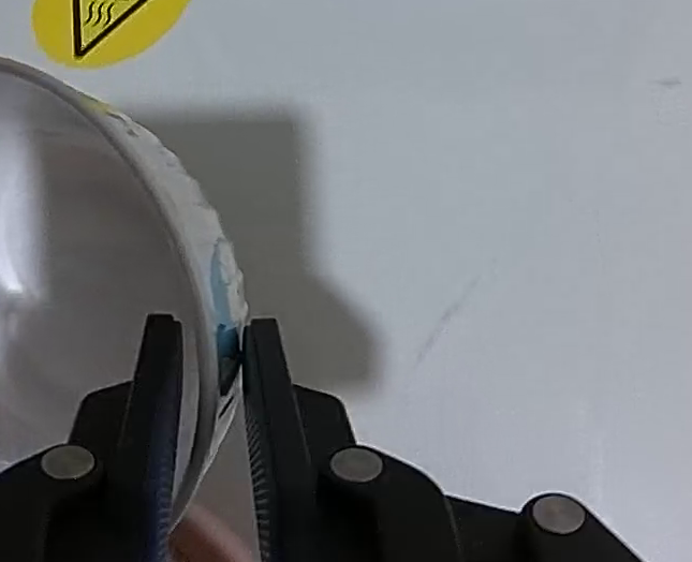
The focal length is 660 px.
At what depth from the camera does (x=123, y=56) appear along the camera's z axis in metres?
0.30

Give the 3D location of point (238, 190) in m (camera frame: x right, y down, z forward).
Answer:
(-0.046, -0.039, 0.279)

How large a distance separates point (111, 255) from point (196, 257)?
5.7cm

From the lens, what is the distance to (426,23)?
287 mm

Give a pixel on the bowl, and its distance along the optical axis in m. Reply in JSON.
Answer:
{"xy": [4, 277], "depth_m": 0.158}

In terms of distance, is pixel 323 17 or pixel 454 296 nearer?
pixel 454 296

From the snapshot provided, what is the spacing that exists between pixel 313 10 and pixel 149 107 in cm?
9.2

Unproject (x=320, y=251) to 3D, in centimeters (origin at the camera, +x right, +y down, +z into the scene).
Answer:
(-1.1, -1.2, 27.0)

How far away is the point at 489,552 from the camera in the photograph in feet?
0.25

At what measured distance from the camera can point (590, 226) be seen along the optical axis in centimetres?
26.0

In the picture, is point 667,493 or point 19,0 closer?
point 667,493

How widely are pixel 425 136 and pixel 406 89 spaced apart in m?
0.02

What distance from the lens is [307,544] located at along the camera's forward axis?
75mm

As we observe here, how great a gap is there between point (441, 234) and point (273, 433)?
18.7 cm

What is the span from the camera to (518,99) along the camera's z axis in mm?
275

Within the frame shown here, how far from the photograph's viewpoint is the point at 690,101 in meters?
0.27

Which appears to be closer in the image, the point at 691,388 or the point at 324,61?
the point at 691,388

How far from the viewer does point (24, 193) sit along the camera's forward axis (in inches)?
5.92
